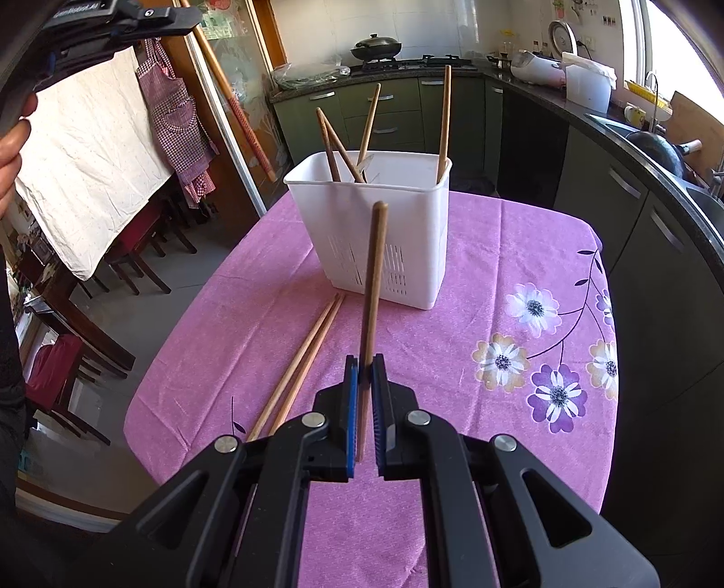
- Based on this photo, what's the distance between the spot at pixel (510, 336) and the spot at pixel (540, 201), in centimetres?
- roughly 101.1 cm
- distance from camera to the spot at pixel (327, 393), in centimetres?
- roughly 9.8 cm
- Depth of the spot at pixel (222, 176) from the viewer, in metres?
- roughly 1.179 m
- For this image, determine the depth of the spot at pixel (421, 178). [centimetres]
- roughly 23.0 cm
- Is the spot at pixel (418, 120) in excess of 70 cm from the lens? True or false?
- true
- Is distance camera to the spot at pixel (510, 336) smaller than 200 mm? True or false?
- false
